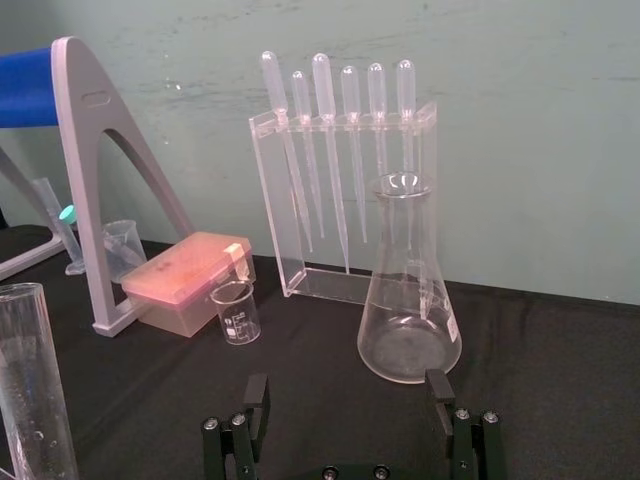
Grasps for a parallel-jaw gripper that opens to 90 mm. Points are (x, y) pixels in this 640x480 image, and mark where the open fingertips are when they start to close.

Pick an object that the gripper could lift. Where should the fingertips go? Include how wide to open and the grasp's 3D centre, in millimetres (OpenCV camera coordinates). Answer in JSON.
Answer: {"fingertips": [[208, 326], [270, 307]], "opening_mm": 60, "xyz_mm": [-80, 67, 377]}

